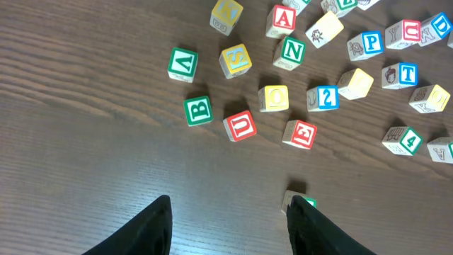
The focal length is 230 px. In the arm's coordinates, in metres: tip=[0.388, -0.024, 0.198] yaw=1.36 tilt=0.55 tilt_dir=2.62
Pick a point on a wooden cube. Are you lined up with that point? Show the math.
Wooden cube: at (429, 98)
Where the gripper would land: (197, 163)
Offset right in the image ≈ 0.322 m
Offset up in the image ≈ 0.095 m
Image right, in the arm's axes = (cos(yaw), sin(yaw)) = (cos(1.36), sin(1.36)) = (0.209, 0.978)
Image up, in the arm's axes = (-sin(yaw), cos(yaw)) = (-0.978, 0.209)
Move = offset right · image right + offset up · image up = 0.322 · (0.209, 0.978) + 0.095 · (-0.978, 0.209) = (-0.026, 0.335) m
Target = tip + move = (0.388, -0.024) + (-0.026, 0.335) = (0.362, 0.311) m
Length of the move = √((-0.026)² + 0.335²) = 0.336 m
Lined up (within 0.02 m)? 0.336 ≥ 0.02, so no
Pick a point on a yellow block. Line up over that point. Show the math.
Yellow block: at (236, 57)
Where the gripper would land: (197, 163)
Offset right in the image ≈ 0.042 m
Offset up in the image ≈ 0.131 m
Image right, in the arm's axes = (cos(yaw), sin(yaw)) = (cos(1.36), sin(1.36)) = (0.209, 0.978)
Image up, in the arm's axes = (-sin(yaw), cos(yaw)) = (-0.978, 0.209)
Move = offset right · image right + offset up · image up = 0.042 · (0.209, 0.978) + 0.131 · (-0.978, 0.209) = (-0.119, 0.068) m
Target = tip + move = (0.388, -0.024) + (-0.119, 0.068) = (0.269, 0.044) m
Length of the move = √((-0.119)² + 0.068²) = 0.137 m
Lined up before the move (within 0.02 m)? 0.137 ≥ 0.02, so no
